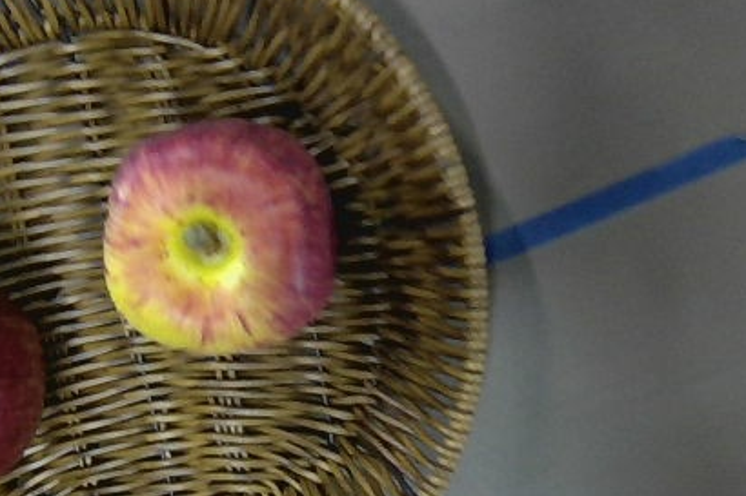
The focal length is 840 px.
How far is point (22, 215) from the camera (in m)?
0.27
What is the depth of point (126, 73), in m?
0.25
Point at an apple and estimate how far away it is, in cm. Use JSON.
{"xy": [219, 231], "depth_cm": 22.2}
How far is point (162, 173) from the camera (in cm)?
22.5
